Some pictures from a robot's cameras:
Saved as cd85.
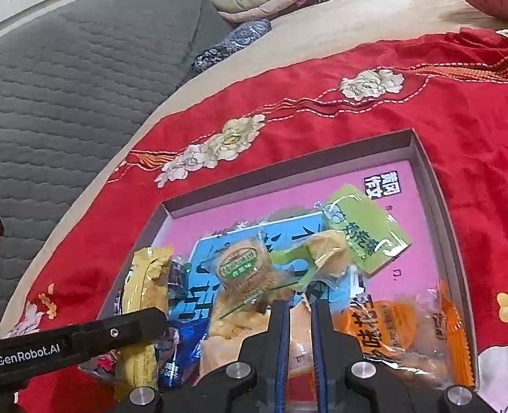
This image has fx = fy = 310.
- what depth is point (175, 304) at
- About 27.2 cm from the camera.
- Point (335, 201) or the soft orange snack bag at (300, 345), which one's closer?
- the soft orange snack bag at (300, 345)
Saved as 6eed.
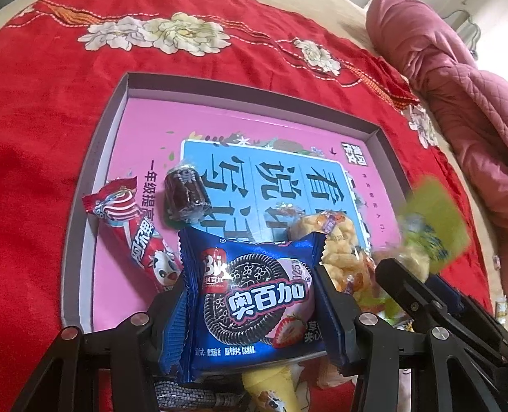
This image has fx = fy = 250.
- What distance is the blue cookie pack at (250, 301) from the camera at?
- The camera is 9.6 cm from the blue cookie pack at (250, 301).
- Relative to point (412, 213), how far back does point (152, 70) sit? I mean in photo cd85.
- It's 86.3 cm deeper.
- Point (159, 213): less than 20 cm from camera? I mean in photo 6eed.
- yes
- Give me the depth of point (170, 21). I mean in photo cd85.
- Point (170, 21) sits about 120.2 cm away.
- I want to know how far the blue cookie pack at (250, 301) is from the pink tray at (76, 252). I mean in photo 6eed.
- ~10.1 cm
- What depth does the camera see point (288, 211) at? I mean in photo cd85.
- The camera is 28.9 cm from point (288, 211).
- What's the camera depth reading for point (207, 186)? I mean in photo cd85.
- Depth: 34.8 cm.
